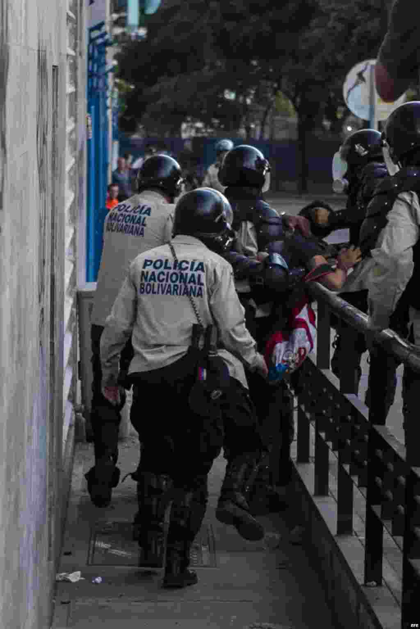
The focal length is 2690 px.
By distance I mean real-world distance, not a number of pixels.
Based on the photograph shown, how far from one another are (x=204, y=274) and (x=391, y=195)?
145 cm

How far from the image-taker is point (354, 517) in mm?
12372

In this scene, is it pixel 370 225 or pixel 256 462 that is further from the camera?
pixel 256 462

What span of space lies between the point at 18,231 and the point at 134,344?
494 cm

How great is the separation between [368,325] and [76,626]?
6.21ft

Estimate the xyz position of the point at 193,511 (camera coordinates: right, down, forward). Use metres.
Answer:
(-0.07, 0.84, 11.44)

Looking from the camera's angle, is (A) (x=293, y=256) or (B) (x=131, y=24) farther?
(B) (x=131, y=24)

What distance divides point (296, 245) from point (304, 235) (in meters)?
0.22

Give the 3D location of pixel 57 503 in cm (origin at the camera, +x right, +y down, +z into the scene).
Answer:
(-64, 80, 1126)

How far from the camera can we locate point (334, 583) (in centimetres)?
1089

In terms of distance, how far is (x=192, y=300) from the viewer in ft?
36.3

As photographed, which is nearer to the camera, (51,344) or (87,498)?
(51,344)

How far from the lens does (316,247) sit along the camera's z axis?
13.5 metres

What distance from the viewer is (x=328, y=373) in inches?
493

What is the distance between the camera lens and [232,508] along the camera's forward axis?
37.9 feet

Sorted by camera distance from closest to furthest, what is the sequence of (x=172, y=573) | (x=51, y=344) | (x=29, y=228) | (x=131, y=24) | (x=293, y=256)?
(x=29, y=228) → (x=51, y=344) → (x=172, y=573) → (x=293, y=256) → (x=131, y=24)

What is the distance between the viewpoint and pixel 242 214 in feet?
45.1

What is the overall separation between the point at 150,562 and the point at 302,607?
102 centimetres

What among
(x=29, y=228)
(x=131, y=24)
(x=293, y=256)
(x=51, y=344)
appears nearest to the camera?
(x=29, y=228)

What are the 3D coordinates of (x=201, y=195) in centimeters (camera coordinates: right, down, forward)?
(-4, -51, 1163)

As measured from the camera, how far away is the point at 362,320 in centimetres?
997

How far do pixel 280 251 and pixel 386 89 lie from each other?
4.19 m

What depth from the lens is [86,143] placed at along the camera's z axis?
24107 mm
